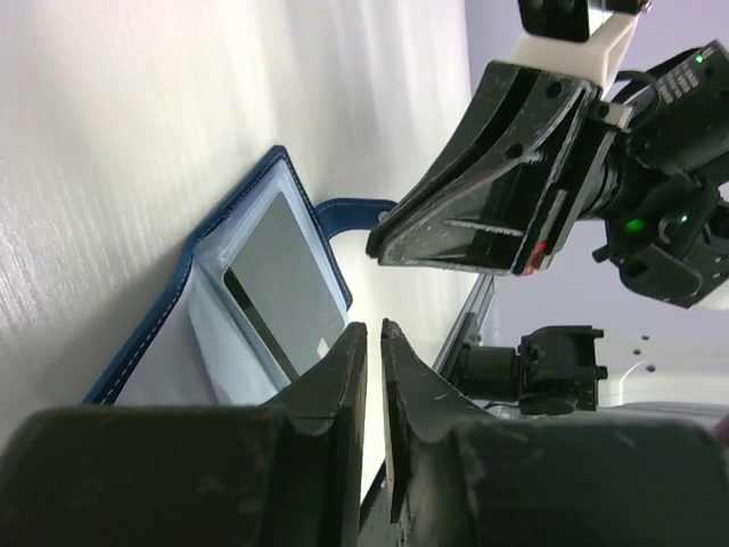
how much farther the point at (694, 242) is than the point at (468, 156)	55 mm
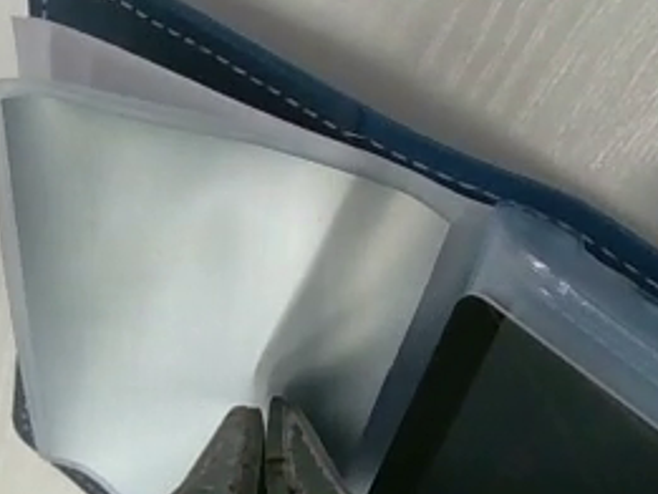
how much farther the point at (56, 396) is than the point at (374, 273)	41 mm
